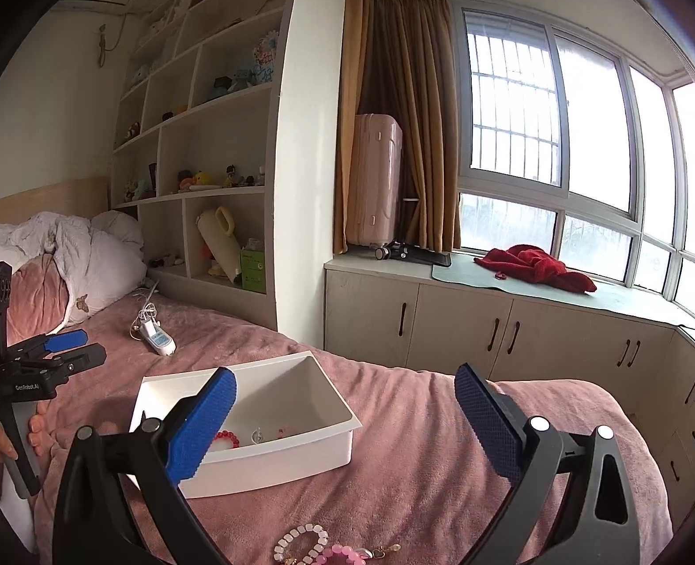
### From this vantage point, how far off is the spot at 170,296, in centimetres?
90.4 centimetres.

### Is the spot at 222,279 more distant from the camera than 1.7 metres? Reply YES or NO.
NO.

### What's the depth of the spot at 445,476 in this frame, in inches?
11.1 inches.

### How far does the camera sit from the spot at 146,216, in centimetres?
90.7 centimetres.

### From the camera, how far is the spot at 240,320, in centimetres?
73.7 centimetres.

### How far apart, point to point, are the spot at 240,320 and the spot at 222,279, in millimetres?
185 millimetres.

